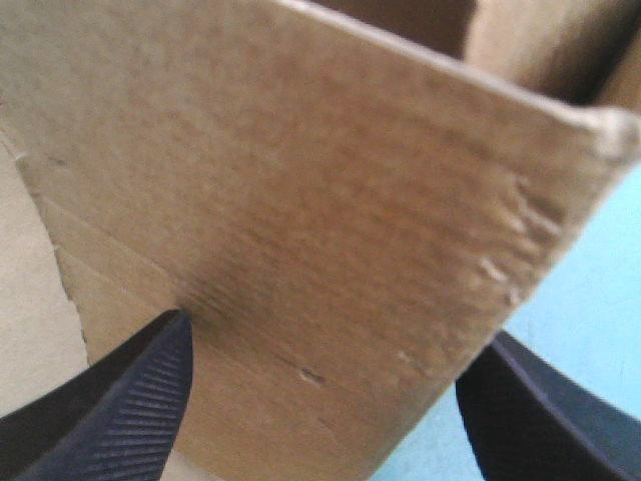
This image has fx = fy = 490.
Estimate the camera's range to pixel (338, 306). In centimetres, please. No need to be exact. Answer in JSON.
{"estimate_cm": 10}

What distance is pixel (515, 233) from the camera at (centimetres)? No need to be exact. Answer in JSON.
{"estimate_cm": 7}

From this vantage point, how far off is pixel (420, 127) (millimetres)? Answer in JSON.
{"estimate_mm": 70}

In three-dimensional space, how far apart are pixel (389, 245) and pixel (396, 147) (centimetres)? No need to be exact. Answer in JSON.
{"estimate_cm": 2}

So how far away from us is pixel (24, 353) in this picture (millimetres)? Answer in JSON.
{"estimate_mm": 227}

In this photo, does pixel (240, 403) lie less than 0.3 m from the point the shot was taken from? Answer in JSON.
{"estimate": true}

